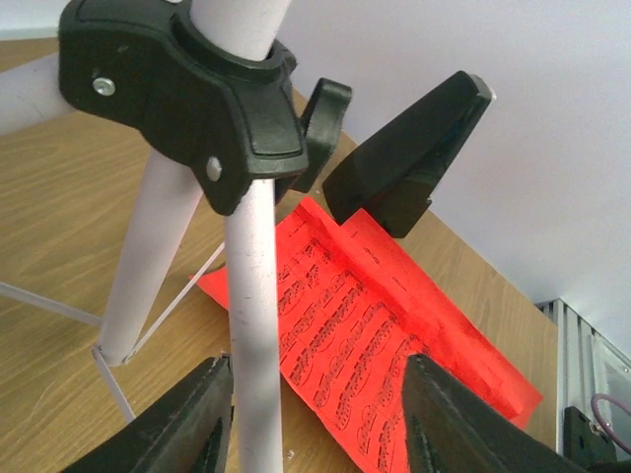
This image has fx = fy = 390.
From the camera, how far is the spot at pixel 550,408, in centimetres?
approximately 45.9 centimetres
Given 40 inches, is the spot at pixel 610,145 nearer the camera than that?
yep
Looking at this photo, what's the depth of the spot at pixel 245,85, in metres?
approximately 0.086 metres
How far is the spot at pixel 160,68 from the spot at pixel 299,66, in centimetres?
approximately 60.7 centimetres
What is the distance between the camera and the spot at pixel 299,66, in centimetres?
approximately 63.6 centimetres
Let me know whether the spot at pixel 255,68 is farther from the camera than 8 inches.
nope
